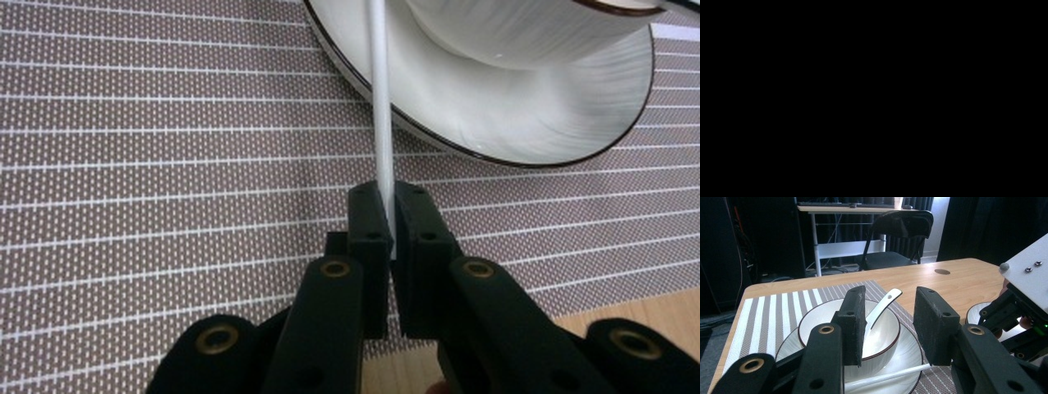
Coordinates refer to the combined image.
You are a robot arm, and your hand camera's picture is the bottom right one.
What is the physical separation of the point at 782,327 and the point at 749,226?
1755 millimetres

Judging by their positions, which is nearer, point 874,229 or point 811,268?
point 874,229

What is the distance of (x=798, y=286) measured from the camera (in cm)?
44.4

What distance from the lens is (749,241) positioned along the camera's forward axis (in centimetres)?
159.9

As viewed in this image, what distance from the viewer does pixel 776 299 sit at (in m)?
0.39

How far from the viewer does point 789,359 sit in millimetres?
64

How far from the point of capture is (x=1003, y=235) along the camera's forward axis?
4.399 feet

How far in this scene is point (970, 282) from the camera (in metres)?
0.51

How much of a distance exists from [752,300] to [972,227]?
5.296 ft

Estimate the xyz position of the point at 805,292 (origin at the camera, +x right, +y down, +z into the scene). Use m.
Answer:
(-0.161, -0.008, 0.417)

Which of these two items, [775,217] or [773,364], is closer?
[773,364]

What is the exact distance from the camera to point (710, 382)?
87.3 cm

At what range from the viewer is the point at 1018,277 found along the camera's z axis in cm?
13.8

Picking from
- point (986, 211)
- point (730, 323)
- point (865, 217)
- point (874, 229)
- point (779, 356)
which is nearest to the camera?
point (779, 356)

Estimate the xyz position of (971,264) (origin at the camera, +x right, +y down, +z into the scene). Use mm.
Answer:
(358, -115, 654)

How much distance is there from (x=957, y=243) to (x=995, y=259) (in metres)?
0.32

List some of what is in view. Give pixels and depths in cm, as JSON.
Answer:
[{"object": "bowl", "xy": [880, 341], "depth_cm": 23.7}]

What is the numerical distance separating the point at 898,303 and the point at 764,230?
5.452ft
